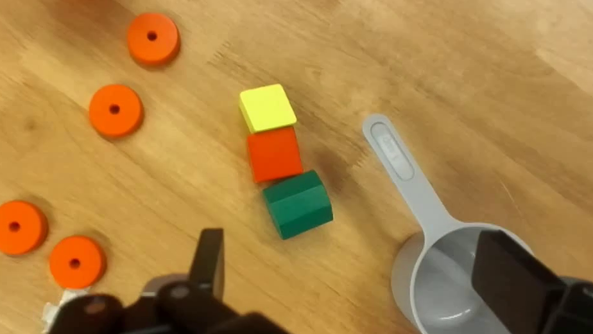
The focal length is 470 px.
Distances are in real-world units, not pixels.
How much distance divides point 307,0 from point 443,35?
0.106 meters

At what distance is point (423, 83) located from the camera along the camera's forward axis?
36.3cm

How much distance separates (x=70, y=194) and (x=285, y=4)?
8.19 inches

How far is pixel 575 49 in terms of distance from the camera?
38.1 cm

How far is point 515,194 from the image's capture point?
0.366 m

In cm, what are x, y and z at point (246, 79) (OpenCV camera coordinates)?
(-3.7, -6.4, 34.6)

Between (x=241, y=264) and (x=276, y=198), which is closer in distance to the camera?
(x=276, y=198)

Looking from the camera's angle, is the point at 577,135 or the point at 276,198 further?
the point at 577,135

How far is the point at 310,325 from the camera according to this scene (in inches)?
13.30

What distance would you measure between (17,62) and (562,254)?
1.390 feet

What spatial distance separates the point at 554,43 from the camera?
0.379 metres

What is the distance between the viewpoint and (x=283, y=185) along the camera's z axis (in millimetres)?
314

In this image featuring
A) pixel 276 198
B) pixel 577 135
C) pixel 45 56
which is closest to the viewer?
pixel 276 198

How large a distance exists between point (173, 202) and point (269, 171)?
0.076m

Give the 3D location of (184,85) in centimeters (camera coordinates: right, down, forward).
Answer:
(-8.2, -5.9, 33.9)

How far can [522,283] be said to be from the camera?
0.443 feet

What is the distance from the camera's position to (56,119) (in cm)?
32.6

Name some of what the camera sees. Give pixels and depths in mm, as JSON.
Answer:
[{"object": "yellow block", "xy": [267, 109], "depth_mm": 312}, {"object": "gray pot", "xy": [448, 297], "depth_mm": 350}]
